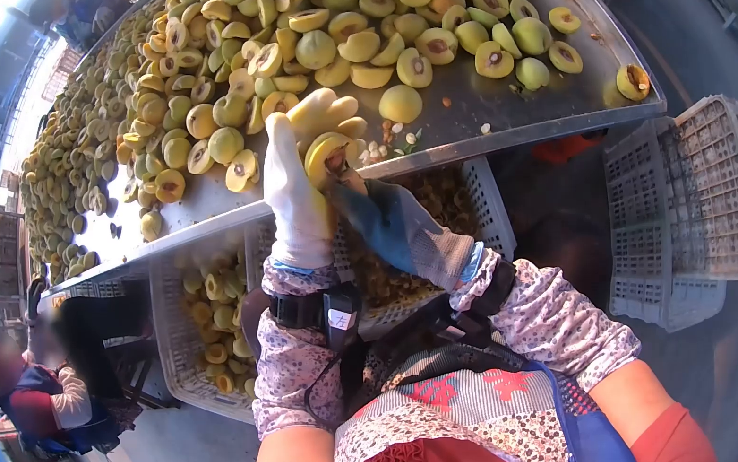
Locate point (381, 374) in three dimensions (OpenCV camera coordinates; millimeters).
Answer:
(17, 203, 375)

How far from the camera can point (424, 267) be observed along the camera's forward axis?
0.845ft

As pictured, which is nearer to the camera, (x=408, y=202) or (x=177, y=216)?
(x=408, y=202)

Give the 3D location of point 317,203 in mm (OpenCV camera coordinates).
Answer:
(-46, -25, 257)

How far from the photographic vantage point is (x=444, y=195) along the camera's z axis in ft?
2.085

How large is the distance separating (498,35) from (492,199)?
280 millimetres

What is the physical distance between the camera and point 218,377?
24.09 inches

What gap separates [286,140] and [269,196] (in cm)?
5.2

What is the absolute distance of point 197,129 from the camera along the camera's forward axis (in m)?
0.401

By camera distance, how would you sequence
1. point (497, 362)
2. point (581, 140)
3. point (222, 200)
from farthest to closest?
point (581, 140) → point (222, 200) → point (497, 362)

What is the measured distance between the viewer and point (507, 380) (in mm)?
215

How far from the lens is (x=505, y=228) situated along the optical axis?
46.1 cm

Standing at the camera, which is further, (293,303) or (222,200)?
(222,200)

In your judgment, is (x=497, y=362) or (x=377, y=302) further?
(x=377, y=302)

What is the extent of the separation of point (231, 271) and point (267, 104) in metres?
0.399

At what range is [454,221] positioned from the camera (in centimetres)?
62.8

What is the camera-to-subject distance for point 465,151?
0.314m

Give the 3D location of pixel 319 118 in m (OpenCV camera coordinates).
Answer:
(-0.045, -0.103, 0.252)

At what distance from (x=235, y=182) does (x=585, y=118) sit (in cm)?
49.3

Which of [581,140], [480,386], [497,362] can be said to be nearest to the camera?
[480,386]

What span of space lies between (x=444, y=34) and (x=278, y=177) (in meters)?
0.324

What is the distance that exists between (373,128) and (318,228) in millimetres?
201

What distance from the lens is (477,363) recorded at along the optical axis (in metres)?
0.323
